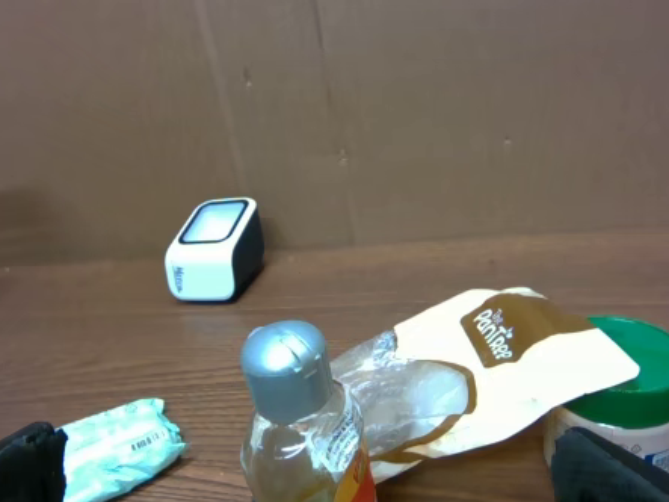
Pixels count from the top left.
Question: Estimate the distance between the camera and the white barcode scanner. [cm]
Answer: The photo places the white barcode scanner at a depth of 54.9 cm.

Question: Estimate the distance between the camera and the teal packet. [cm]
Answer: The photo places the teal packet at a depth of 34.7 cm.

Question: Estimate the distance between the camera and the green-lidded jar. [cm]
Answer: The photo places the green-lidded jar at a depth of 22.8 cm.

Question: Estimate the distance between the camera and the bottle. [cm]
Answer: The photo places the bottle at a depth of 17.6 cm.

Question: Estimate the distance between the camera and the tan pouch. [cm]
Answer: The photo places the tan pouch at a depth of 28.8 cm.

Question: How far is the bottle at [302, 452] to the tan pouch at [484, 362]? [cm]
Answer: The distance from the bottle at [302, 452] to the tan pouch at [484, 362] is 15.2 cm.

